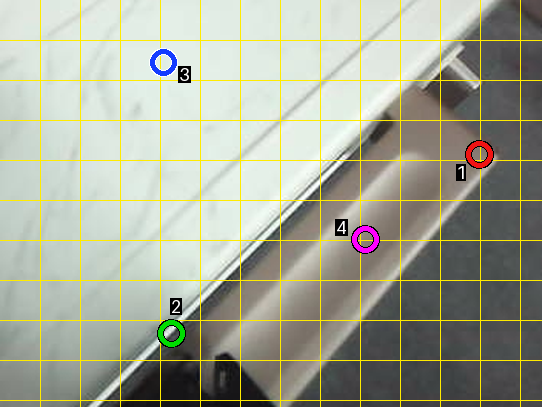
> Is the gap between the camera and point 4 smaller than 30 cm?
yep
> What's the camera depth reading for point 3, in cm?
13 cm
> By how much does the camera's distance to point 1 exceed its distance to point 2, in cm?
4 cm
